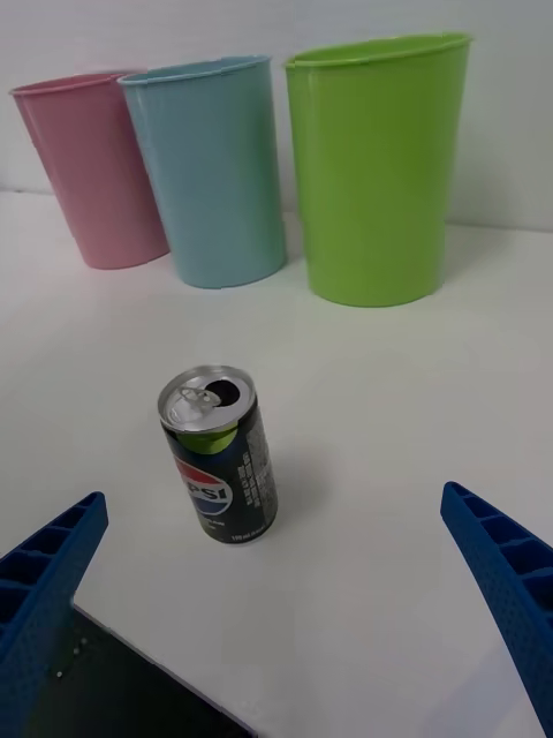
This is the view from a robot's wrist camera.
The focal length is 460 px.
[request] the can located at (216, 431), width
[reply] 4.9 cm
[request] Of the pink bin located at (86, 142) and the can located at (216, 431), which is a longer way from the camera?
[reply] the pink bin
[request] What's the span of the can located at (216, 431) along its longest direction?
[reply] 10.8 cm
